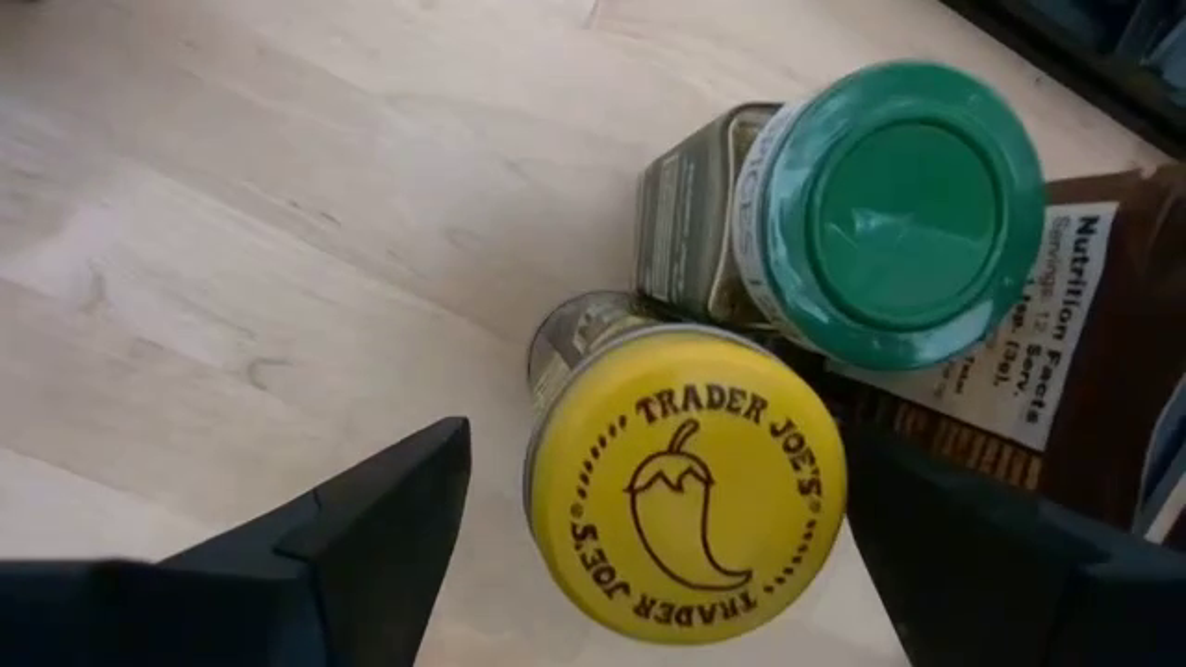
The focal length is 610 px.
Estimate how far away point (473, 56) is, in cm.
17.8
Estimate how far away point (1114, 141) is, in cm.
20.2
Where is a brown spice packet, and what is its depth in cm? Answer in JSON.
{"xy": [1094, 352], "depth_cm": 8.8}
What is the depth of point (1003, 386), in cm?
10.4
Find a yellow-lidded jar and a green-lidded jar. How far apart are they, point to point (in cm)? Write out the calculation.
Yellow-lidded jar: at (686, 480), depth ≈ 8.8 cm
Green-lidded jar: at (903, 201), depth ≈ 8.7 cm
Gap across the image ≈ 5.2 cm
Depth gap = 8.8 - 8.7 = 0.1 cm
Distance = sqrt(gap across the image^2 + depth gap^2) = sqrt(5.2^2 + 0.1^2) = 5.2 cm
